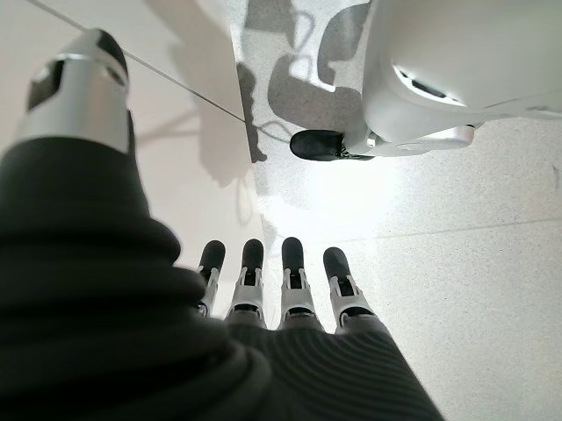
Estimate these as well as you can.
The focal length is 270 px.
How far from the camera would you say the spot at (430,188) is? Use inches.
It's about 23.4 inches away.

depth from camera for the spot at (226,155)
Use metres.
About 0.384 metres from the camera.

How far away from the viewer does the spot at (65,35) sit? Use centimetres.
Maybe 13.6 centimetres.

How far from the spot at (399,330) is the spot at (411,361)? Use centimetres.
Straight line: 7.9 centimetres.

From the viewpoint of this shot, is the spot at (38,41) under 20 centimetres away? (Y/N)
Y

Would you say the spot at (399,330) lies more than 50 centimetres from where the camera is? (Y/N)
Y

